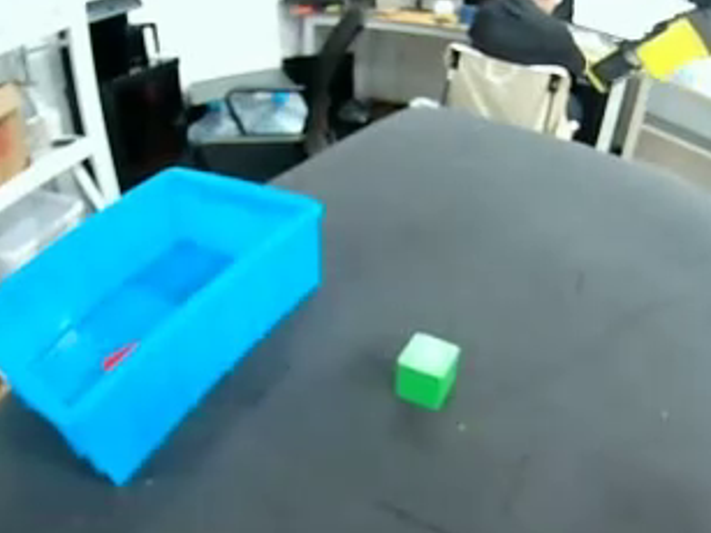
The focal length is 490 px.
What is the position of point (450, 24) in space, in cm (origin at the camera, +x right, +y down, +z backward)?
(45.5, -131.9, -235.5)

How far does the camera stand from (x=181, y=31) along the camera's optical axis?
198.3 cm

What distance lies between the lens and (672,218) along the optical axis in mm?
533

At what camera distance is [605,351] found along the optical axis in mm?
331

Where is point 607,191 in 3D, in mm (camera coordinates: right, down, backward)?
(322, -114, -578)

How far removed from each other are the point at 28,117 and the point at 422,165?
1.523 metres

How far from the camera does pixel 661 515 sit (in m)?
0.216

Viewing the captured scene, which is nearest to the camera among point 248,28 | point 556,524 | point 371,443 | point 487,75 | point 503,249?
point 556,524

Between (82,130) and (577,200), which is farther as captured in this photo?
(82,130)

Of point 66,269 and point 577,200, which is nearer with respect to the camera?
point 66,269

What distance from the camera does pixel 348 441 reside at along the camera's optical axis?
10.51 inches

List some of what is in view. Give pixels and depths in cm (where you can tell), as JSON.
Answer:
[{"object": "green cube", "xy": [424, 367], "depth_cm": 27.7}, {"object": "blue plastic box", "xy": [223, 272]}]

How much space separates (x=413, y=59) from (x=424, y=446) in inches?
117.57

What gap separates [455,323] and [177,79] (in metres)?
1.642

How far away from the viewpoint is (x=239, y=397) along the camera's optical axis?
0.966 feet

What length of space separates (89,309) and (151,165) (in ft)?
4.693

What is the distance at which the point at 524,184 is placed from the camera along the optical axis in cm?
56.5

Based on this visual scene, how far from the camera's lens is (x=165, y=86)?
5.188 ft
